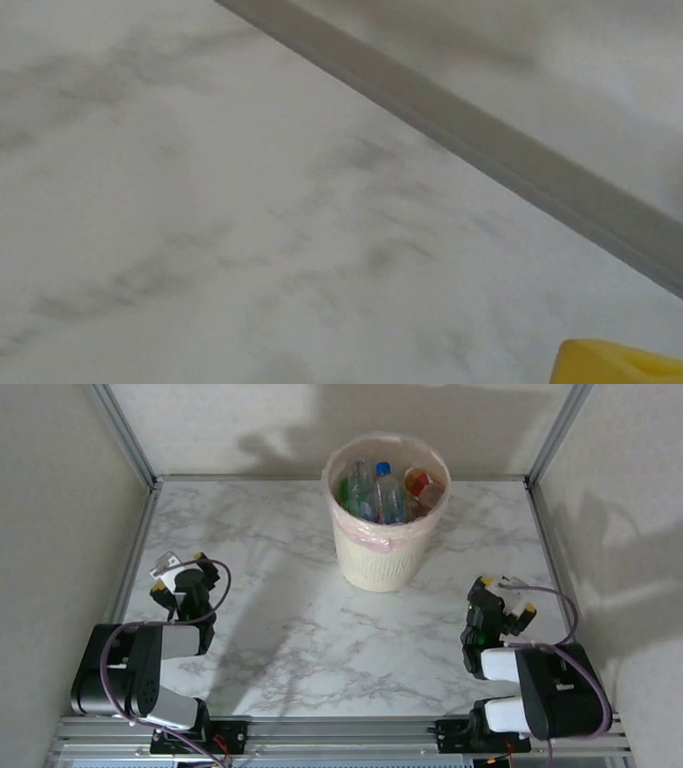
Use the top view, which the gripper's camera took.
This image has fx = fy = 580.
The lateral correction needed for the rail seen at (413, 105) is to the right.
The camera is separated from the rail seen at (413, 105) by 346 millimetres.
